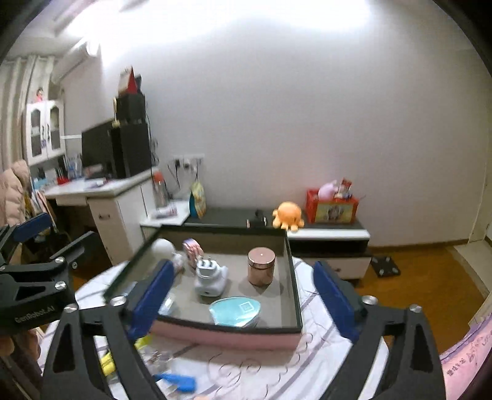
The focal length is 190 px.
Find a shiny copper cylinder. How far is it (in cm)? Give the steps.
Location: (260, 257)
Edges: (261, 247), (261, 286)
Size in pixels = 286 - 247 = 39 px
Actual size ~ 6.7 cm
Distance = focal length * actual size / size in pixels = 190 * 6.7 / 39 = 32.6 cm
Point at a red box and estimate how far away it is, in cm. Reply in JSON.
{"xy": [337, 210], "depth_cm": 108.8}
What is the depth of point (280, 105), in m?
1.077
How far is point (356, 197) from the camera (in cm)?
124.1
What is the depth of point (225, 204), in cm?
141.0
